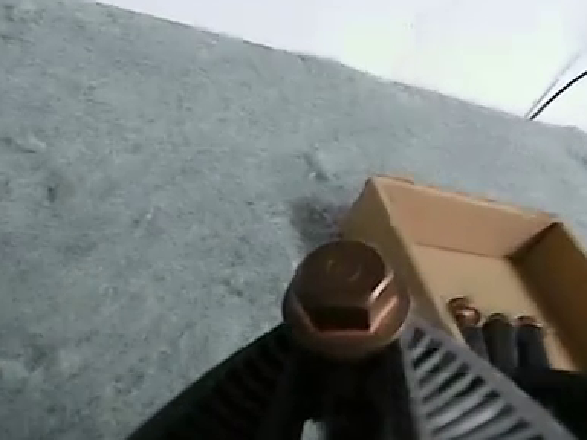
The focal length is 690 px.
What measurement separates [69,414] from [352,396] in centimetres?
16.5

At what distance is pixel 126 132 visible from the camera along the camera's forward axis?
15.95 inches

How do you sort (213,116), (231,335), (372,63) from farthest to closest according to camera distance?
(372,63), (213,116), (231,335)

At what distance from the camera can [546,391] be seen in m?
0.145

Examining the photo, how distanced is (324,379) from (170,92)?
0.371 meters

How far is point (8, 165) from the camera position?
340 mm

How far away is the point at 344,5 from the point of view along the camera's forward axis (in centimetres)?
57.6

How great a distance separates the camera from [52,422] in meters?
0.248

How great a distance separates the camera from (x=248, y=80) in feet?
1.723

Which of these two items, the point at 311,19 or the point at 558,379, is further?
the point at 311,19

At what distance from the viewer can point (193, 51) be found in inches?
20.43

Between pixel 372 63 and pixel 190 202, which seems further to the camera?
pixel 372 63

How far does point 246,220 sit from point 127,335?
11.8 cm

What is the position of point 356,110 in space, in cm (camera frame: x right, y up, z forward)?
(5.3, 9.1, 57.3)

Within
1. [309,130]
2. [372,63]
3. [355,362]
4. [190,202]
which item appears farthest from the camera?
[372,63]

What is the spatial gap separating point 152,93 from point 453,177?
0.822 feet

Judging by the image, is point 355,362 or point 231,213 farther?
point 231,213

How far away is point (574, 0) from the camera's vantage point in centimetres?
64.1

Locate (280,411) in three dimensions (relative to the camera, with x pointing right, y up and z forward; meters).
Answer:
(-0.002, -0.028, 0.101)

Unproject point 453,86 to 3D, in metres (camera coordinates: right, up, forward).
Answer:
(0.158, 0.133, 0.674)

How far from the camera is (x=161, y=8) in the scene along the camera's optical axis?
1.738ft

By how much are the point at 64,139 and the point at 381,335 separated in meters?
0.300

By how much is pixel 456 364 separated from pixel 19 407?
0.622 ft
